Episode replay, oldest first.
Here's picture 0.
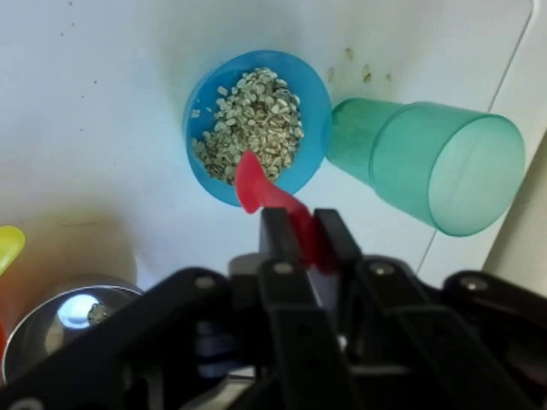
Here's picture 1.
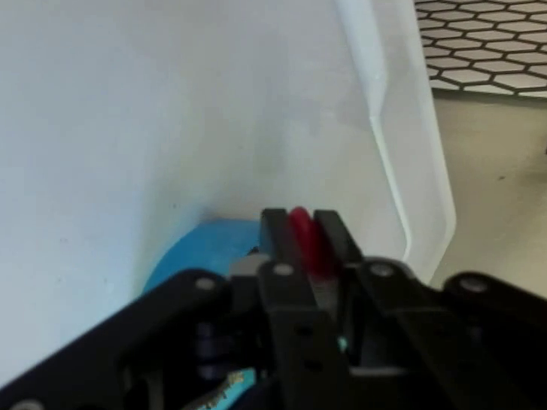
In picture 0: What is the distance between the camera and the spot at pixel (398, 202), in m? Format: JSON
{"result_m": 0.413}
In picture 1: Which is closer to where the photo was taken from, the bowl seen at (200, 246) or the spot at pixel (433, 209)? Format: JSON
{"result": "bowl seen at (200, 246)"}
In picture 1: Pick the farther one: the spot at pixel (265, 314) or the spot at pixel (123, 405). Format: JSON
{"result": "spot at pixel (265, 314)"}
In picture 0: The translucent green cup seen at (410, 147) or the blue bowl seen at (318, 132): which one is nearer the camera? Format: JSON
{"result": "translucent green cup"}
